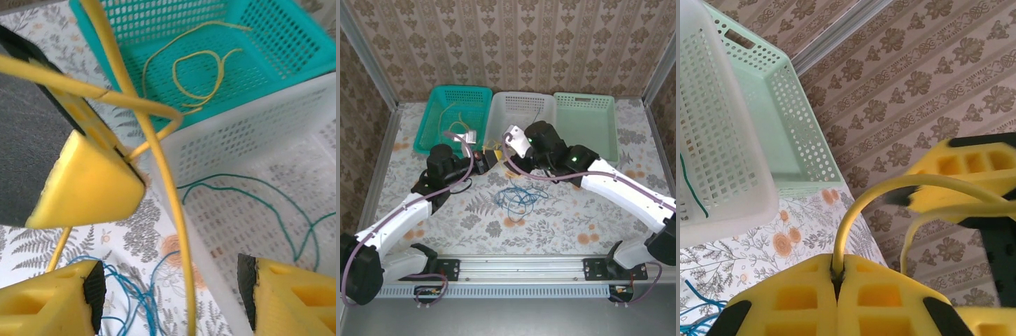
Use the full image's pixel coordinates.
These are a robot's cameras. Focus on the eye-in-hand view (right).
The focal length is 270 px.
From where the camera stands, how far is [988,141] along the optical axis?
5.47 inches

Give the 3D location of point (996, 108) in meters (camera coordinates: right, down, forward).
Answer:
(0.351, -0.142, 0.665)

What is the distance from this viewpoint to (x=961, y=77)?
27.14 inches

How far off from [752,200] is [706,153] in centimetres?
9.4

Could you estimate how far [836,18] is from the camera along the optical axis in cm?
75.5

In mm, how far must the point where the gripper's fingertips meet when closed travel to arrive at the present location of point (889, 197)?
51

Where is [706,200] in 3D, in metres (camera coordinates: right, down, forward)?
(-0.176, 0.040, 0.328)

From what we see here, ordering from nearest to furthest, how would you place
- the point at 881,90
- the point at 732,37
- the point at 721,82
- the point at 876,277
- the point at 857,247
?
the point at 876,277 < the point at 721,82 < the point at 732,37 < the point at 857,247 < the point at 881,90

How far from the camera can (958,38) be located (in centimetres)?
68.5

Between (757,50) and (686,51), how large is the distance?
21.2 cm

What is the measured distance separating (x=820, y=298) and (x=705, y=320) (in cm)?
28.8

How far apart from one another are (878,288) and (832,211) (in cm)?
55.5

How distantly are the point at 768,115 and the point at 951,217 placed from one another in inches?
19.68

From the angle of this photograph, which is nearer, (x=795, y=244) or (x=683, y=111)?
(x=683, y=111)

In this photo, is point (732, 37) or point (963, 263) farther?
point (963, 263)

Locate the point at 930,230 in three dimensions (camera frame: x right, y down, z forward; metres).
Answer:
(0.219, 0.166, 0.734)

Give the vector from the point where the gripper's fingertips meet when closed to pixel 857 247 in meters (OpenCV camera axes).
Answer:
(0.025, 0.151, 0.546)

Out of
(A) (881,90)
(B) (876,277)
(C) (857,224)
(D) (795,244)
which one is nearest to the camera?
(B) (876,277)

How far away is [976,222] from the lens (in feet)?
0.57

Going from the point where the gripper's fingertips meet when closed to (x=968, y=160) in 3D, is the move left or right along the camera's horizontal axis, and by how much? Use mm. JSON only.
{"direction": "right", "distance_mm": 63}

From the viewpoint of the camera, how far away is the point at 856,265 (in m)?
0.08

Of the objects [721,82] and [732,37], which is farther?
[732,37]

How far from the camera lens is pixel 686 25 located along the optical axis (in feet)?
1.21

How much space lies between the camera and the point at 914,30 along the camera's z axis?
0.72 metres

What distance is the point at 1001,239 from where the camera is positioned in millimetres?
162

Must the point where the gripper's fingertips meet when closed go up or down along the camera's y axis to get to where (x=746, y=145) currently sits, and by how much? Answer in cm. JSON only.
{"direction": "up", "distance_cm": 6.2}
